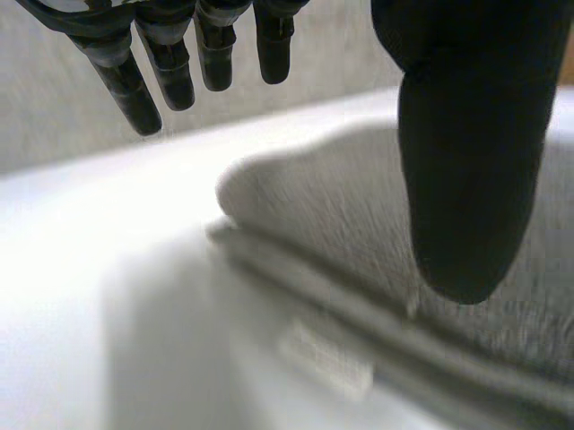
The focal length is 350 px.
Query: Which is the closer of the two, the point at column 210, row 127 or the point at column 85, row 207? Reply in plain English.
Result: That would be the point at column 85, row 207.
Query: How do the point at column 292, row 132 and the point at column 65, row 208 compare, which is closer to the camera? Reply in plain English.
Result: The point at column 65, row 208, it seems.
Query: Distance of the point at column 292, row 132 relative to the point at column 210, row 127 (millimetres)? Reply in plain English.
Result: Around 185 mm.
